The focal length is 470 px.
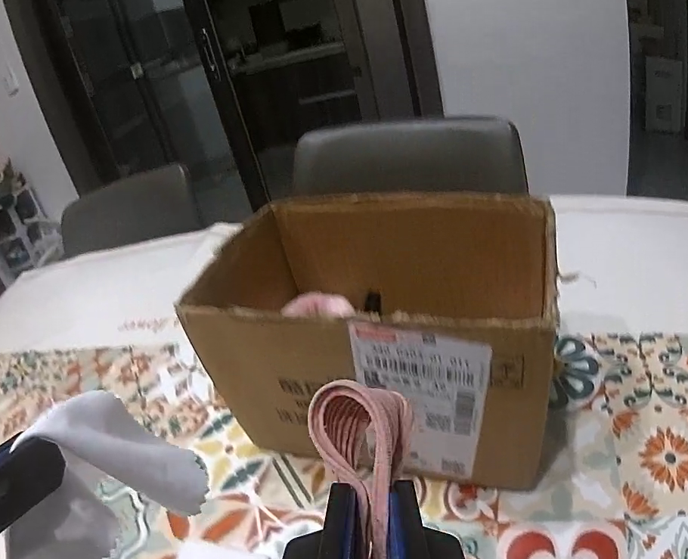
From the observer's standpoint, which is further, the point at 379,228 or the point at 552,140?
the point at 552,140

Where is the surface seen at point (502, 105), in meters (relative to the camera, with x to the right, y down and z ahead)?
(0.465, -0.548, 1.300)

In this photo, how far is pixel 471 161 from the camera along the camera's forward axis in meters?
0.660

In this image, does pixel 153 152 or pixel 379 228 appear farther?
pixel 153 152

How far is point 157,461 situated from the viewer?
0.470 feet

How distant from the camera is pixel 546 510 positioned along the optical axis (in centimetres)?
26.2

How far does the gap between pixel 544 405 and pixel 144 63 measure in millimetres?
1865

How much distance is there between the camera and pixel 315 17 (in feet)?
10.777

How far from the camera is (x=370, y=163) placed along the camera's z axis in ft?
2.350

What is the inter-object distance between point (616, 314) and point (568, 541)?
24.4 centimetres

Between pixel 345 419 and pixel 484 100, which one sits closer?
pixel 345 419

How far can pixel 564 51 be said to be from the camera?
114.1 cm

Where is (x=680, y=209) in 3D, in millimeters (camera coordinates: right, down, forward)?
(473, -126, 540)

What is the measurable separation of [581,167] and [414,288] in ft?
4.051

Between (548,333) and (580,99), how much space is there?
1322 mm

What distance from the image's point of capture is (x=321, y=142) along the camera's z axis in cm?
73.6

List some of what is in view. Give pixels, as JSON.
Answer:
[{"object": "box", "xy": [384, 381]}, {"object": "looped pink band", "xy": [357, 426]}]

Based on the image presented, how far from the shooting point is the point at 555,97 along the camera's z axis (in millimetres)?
1232
